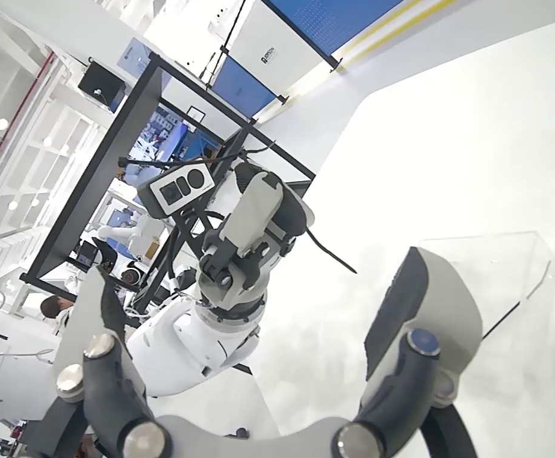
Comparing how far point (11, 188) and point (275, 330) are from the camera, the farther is point (11, 188).
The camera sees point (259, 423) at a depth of 109.2 cm.
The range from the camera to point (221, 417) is 127.1 cm.
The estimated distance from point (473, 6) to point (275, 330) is 207.7 cm.
